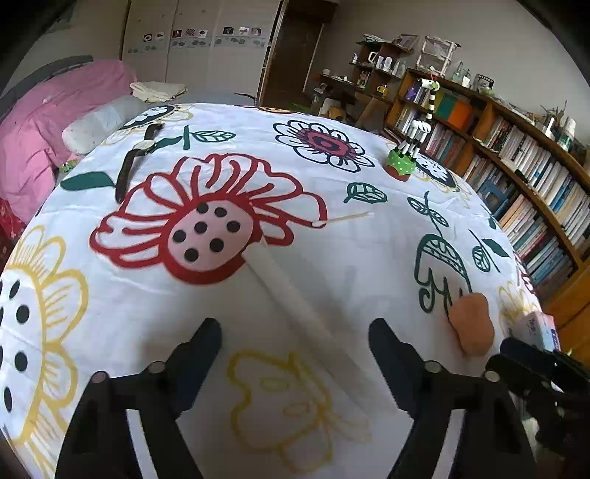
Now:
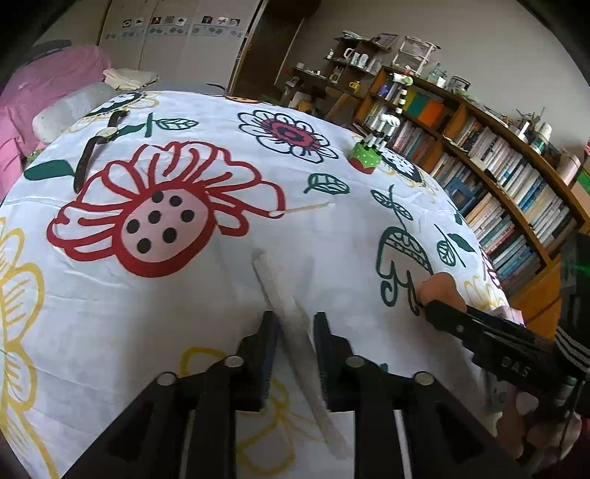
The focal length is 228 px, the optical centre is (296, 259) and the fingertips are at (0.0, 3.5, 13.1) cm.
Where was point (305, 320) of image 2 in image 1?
[347, 327]
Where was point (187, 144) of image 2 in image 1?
[226, 156]
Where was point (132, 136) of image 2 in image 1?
[170, 149]
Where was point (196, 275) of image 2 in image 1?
[244, 283]
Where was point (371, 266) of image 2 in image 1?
[410, 273]
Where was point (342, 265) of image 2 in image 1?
[382, 272]
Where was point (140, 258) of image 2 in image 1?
[188, 267]
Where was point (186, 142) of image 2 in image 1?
[225, 154]
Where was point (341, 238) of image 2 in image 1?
[381, 247]
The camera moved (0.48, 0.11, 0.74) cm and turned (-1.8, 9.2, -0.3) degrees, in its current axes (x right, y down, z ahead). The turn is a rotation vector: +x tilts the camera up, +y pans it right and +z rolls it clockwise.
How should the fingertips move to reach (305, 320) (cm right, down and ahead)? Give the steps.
Match in image 1: (347, 327)
Lens distortion: small
Corrected for the turn = (347, 327) rotated by (1.8, -9.2, 0.3) degrees = (309, 318)
Disparity in x = 309 - 305 = 4 px, too small to triangulate
Depth by eye ~ 13.7 cm
Right of the camera = (x - centre x) * depth / focal length = (305 - 296) * 13.7 / 228 = 0.5 cm
Down from the camera = (y - centre y) * depth / focal length = (320 - 259) * 13.7 / 228 = 3.7 cm
Offset = (right, down, depth) - fingertips = (0.5, 3.7, 13.7) - (0.0, 3.5, 13.1) = (0.5, 0.2, 0.6) cm
Would the fingertips close on that exact spot? maybe
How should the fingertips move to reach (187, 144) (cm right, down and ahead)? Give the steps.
Match in image 1: (226, 156)
Lens distortion: too large to triangulate
Depth by eye ~ 19.7 cm
Right of the camera ~ -11.5 cm
Down from the camera ~ -12.1 cm
Offset = (right, down, depth) - fingertips = (-11.5, -12.1, 19.7) - (0.0, 3.5, 13.1) = (-11.5, -15.6, 6.6) cm
Would the fingertips close on that exact spot? no
